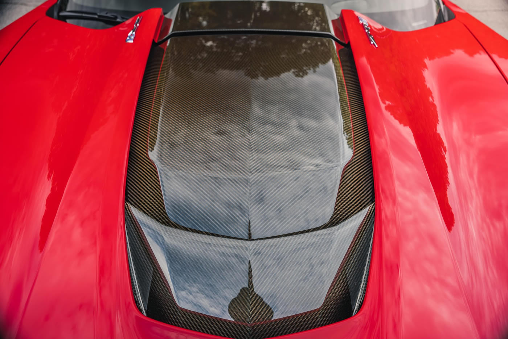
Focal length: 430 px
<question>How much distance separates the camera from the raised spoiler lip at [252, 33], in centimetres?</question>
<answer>about 139.5 cm</answer>
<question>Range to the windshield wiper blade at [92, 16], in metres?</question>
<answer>about 1.499 m</answer>
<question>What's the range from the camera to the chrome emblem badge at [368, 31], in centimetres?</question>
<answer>about 146.7 cm</answer>
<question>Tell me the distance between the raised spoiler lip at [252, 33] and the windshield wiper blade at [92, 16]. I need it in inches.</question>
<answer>about 22.4 in</answer>
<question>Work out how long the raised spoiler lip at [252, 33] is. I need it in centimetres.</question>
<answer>about 61.3 cm</answer>
